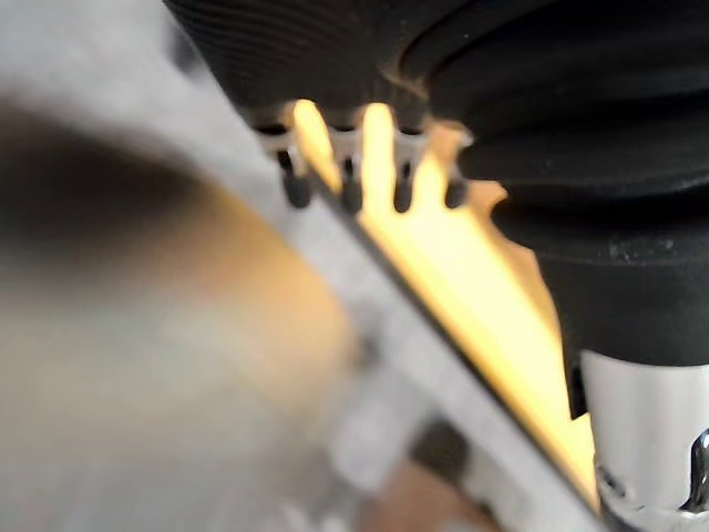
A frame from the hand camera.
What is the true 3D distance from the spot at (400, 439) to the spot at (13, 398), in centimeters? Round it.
approx 65 centimeters
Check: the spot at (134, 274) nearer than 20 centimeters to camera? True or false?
true
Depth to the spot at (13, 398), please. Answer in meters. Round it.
Estimated at 0.09 meters.
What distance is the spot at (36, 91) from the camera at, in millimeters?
426 millimeters from the camera.
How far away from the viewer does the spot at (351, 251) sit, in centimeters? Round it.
It's about 63 centimeters away.
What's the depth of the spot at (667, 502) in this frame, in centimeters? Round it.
Somewhere near 16 centimeters.
